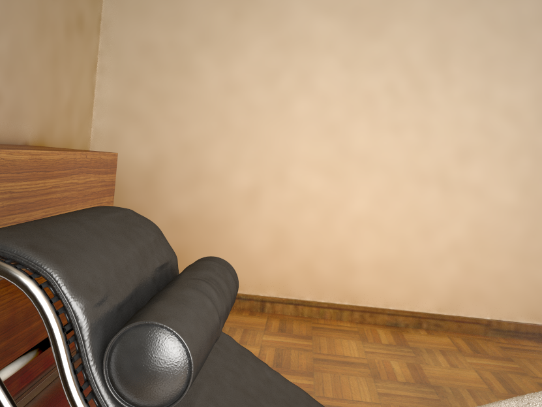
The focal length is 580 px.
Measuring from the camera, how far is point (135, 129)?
139 inches

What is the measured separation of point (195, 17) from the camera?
11.3 feet

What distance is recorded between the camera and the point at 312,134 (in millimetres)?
3466

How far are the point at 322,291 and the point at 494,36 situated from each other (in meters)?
1.83

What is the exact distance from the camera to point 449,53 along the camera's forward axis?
3.38 metres

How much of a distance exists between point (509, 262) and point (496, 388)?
1.00m

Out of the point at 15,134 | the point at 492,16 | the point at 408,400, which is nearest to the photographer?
the point at 408,400

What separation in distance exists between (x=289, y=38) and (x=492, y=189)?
1.51 meters

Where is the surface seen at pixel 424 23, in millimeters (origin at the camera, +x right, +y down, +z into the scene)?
(923, -1072, 3378)

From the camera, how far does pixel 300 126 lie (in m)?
3.47

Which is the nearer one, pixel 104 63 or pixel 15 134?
pixel 15 134

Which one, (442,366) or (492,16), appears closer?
(442,366)

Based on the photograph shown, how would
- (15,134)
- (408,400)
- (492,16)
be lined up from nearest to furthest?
(408,400) < (15,134) < (492,16)

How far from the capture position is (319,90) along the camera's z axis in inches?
136

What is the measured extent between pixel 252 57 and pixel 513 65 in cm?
156

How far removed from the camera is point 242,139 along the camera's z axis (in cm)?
349

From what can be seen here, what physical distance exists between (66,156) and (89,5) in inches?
59.7

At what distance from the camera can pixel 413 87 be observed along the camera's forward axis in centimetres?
341

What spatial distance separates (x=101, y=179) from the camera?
2.55m

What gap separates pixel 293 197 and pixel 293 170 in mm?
162

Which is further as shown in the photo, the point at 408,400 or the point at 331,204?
the point at 331,204

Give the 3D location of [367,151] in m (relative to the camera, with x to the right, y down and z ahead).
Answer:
(0.58, -0.31, 3.46)

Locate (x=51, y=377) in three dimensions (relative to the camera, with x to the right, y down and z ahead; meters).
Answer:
(-0.85, 0.67, 2.29)
